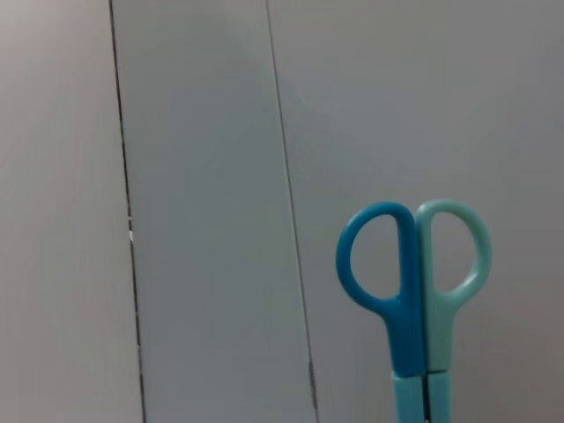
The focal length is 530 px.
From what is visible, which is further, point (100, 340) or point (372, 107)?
point (100, 340)

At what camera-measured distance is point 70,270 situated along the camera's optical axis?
81.6 centimetres

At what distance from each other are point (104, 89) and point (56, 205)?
0.703 ft

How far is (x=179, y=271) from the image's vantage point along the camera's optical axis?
769 millimetres

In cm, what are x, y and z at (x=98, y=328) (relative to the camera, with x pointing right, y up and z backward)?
(-29.2, -17.8, -82.8)

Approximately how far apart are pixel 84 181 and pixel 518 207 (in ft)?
2.199

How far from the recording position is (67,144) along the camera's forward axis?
33.20 inches

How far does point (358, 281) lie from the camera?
0.514 meters

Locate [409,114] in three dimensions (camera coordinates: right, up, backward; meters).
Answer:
(0.107, 0.087, -0.470)

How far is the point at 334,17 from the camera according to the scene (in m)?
0.537

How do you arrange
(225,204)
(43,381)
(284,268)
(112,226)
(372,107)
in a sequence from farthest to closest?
(112,226) → (43,381) → (225,204) → (284,268) → (372,107)

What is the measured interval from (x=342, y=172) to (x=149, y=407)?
533mm

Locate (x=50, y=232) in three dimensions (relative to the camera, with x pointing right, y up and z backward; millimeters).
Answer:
(-356, -29, -807)

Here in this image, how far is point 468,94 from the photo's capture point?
16.88 inches

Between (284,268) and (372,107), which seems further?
(284,268)

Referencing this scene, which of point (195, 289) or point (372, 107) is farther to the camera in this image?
point (195, 289)

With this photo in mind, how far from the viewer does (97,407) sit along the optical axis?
0.811 meters

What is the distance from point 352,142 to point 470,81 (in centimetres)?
12.9

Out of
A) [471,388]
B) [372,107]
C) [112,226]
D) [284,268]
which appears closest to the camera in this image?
[471,388]

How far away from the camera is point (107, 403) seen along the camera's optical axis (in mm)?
820

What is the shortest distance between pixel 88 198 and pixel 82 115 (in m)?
0.137

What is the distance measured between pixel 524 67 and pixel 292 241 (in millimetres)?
290

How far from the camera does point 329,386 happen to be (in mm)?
546
